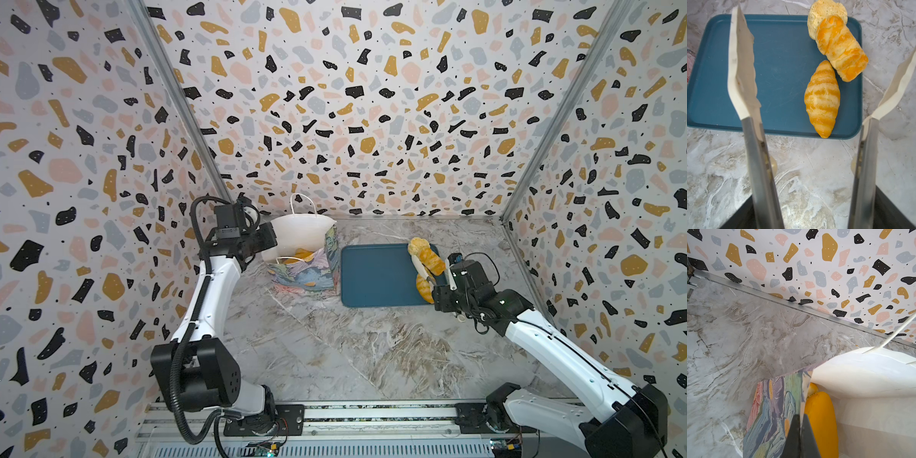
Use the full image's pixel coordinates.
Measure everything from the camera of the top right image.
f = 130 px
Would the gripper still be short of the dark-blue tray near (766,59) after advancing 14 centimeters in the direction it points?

Yes

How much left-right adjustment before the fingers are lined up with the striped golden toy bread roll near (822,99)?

Right 1.0 centimeters

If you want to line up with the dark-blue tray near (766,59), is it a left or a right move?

Left

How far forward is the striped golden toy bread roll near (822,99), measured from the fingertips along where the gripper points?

14.8 centimeters

